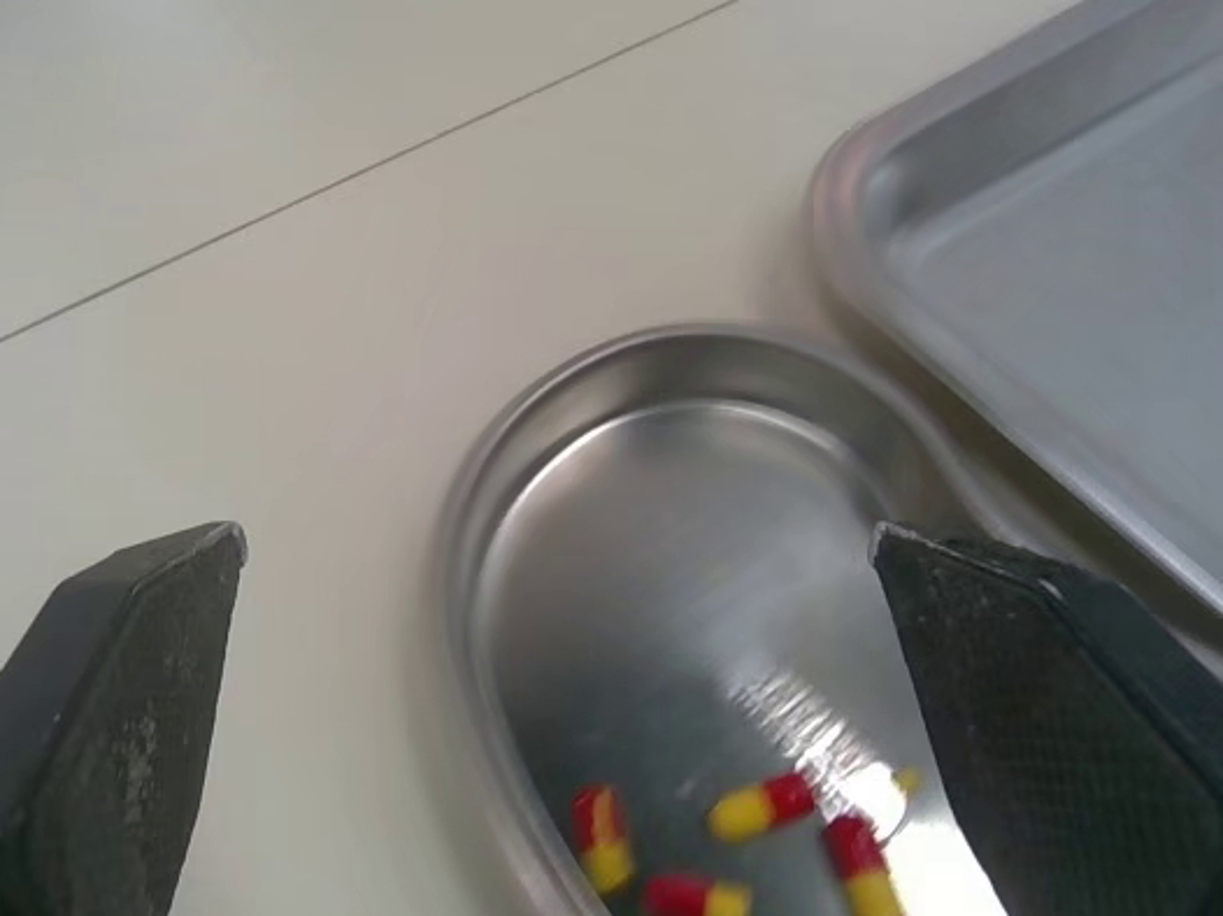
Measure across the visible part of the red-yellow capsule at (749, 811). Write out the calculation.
Actual span ≈ 2.0 cm
Edge pixels: (710, 827), (807, 788)
Span in pixels = √((807 − 710)² + (827 − 788)²) = 105 px
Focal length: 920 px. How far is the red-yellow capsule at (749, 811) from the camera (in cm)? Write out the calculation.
Distance = focal length × actual span ÷ span in pixels = 920 × 2.0 ÷ 105 = 17.5 cm
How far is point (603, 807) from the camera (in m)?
0.169
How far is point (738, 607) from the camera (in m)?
0.191
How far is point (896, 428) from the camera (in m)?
0.199
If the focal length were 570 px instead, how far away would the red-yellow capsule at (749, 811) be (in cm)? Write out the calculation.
Distance = focal length × actual span ÷ span in pixels = 570 × 2.0 ÷ 105 = 10.9 cm
